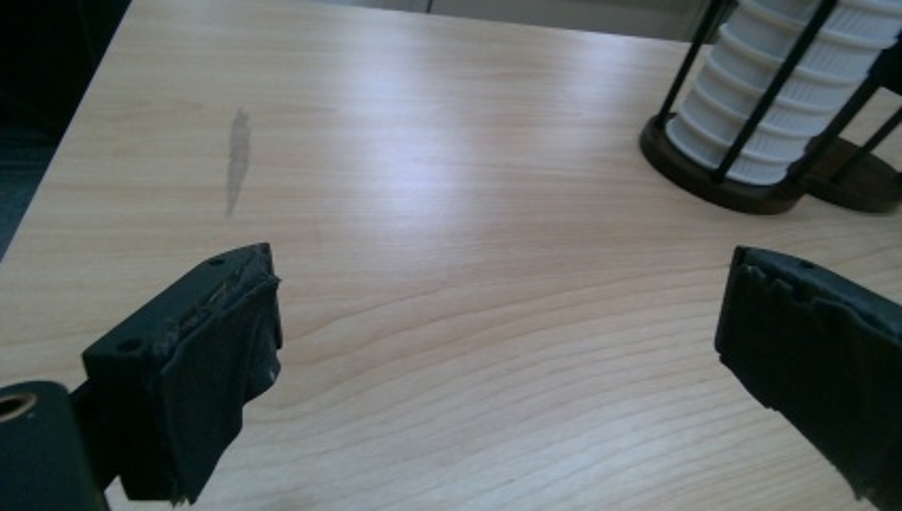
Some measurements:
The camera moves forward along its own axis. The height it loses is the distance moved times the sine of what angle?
43°.

